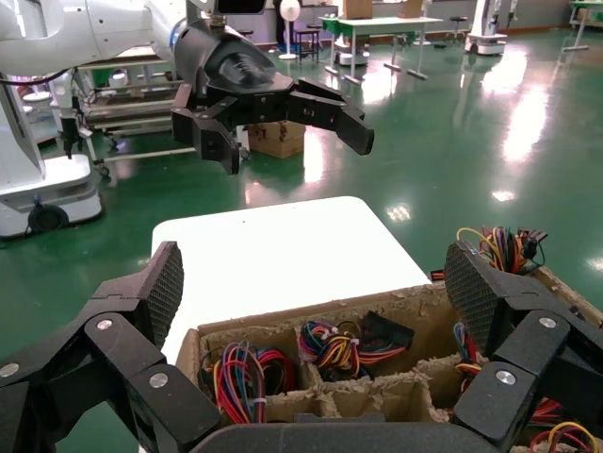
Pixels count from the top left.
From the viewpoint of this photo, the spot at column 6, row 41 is 0.50 meters away.
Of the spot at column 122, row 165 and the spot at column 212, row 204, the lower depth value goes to the spot at column 212, row 204.
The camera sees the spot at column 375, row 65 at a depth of 5.24 meters.
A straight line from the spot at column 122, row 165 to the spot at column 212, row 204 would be 0.98 meters long.
